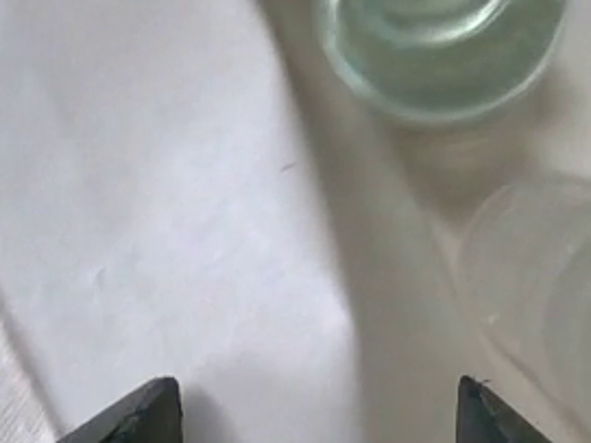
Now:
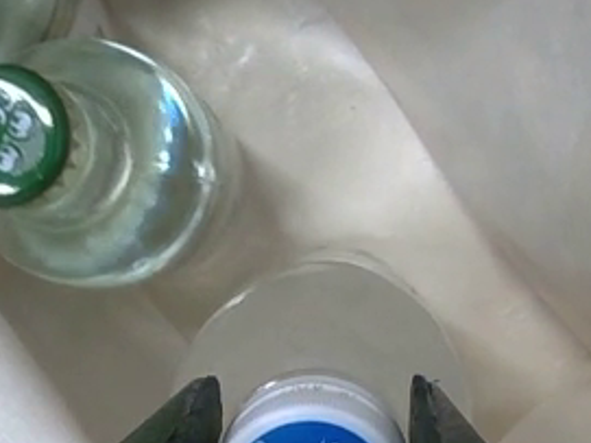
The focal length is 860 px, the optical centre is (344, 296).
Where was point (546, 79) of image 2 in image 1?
out of view
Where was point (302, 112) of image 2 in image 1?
out of view
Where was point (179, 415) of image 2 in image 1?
on the gripper
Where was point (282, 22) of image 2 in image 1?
out of view
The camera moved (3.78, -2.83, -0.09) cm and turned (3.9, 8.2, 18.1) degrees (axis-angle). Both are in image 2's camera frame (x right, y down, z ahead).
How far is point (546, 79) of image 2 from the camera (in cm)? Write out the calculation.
In image 1: out of view, so can't triangulate
Depth by eye ≈ 21.7 cm
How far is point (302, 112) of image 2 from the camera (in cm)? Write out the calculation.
In image 1: out of view, so can't triangulate
Depth by eye ≈ 32.6 cm
